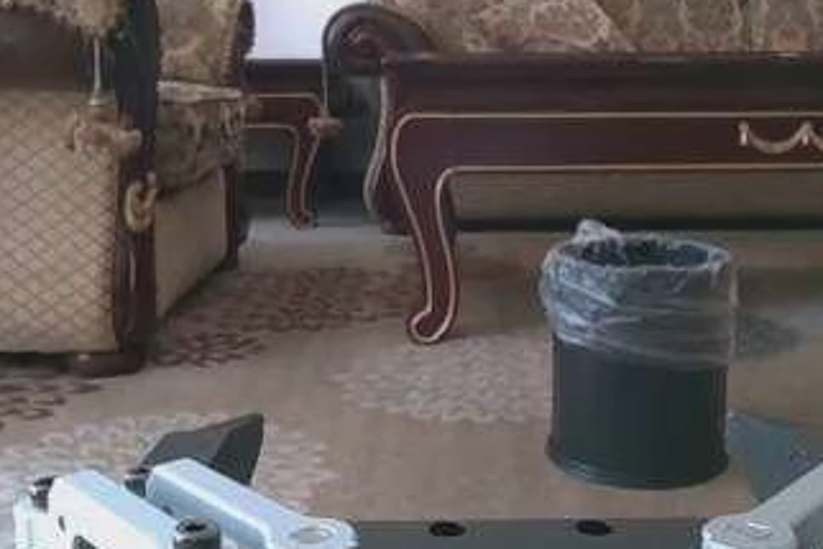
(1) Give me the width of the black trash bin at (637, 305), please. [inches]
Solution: 8.0 in
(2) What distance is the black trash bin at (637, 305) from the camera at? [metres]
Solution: 1.137 m
